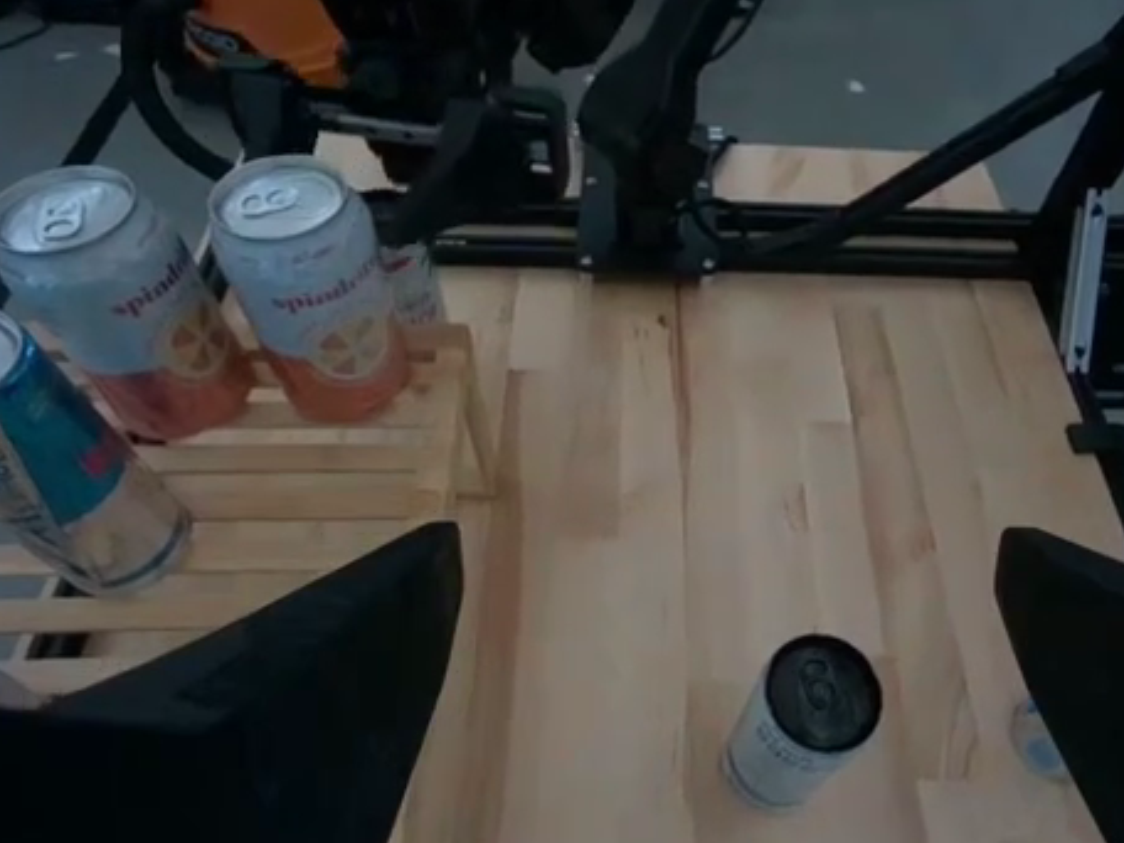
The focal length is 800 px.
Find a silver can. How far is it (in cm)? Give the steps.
Pixel: (812, 711)
Endpoints: (752, 692), (851, 758)
Size in the image = √((851 − 752)² + (758 − 692)²) = 119 px
Physical size ≈ 5.0 cm
Depth = focal length × physical size ÷ size in the image = 800 × 5.0 ÷ 119 = 33.6 cm
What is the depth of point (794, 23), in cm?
262.7
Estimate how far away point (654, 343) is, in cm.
67.8
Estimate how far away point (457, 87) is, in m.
0.393
